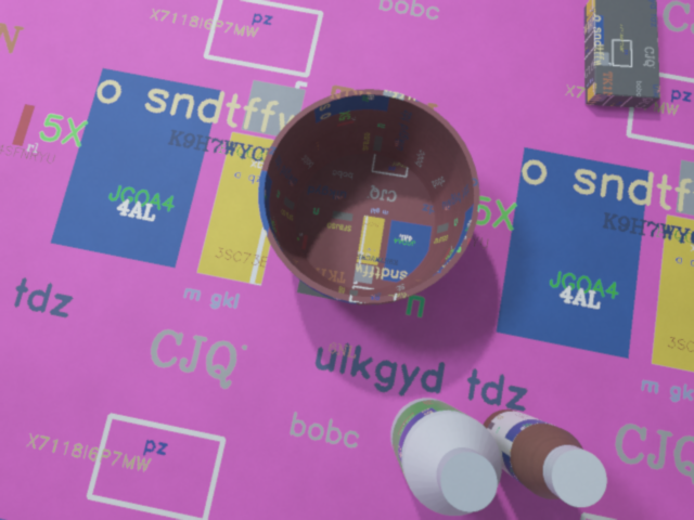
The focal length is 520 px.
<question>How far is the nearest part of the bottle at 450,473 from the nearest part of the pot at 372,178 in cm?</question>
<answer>8 cm</answer>
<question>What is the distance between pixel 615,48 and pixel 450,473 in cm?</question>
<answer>38 cm</answer>
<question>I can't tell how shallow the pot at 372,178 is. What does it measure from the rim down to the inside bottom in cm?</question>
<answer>8 cm</answer>
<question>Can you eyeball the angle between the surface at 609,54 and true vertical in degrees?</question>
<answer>90 deg</answer>
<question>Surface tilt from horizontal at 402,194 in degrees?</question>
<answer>0 deg</answer>
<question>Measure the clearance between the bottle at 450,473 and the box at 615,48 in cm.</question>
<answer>29 cm</answer>
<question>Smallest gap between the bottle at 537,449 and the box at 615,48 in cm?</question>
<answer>27 cm</answer>
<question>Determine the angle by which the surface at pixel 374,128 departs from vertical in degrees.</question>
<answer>11 deg</answer>
